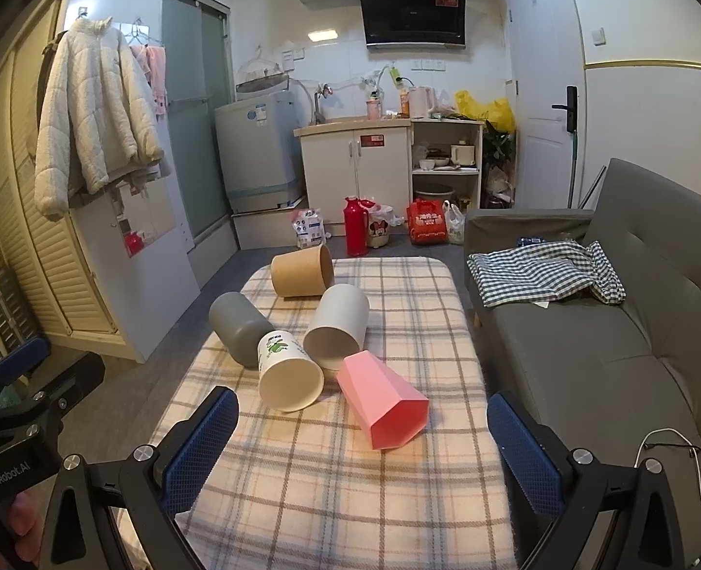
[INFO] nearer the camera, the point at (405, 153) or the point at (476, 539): The point at (476, 539).
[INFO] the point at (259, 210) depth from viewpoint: 6.6 ft.
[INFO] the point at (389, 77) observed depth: 6.0 ft.
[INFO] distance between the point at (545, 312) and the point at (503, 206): 5.3 ft.
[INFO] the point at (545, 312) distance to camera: 2.3 ft.
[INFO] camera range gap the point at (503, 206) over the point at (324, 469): 5.9 ft.
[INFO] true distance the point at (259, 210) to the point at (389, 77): 4.5 ft.
